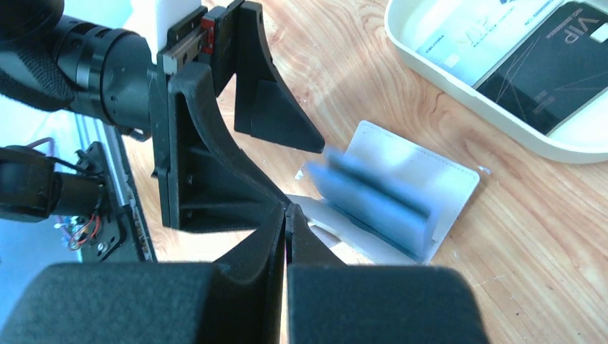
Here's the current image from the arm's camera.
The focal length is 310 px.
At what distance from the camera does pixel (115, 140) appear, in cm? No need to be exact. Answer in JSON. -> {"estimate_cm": 50}
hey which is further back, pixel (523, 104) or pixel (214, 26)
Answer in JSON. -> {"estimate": "pixel (523, 104)"}
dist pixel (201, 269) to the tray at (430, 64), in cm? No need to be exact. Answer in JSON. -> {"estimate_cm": 23}
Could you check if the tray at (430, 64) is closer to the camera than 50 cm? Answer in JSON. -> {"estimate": true}
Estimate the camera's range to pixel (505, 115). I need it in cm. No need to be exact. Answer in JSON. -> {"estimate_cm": 19}
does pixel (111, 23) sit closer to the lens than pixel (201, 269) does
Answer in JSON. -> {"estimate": false}
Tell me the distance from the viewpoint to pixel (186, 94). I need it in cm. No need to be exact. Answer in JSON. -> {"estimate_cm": 12}
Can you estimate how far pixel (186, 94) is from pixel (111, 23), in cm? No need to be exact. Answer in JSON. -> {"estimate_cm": 60}
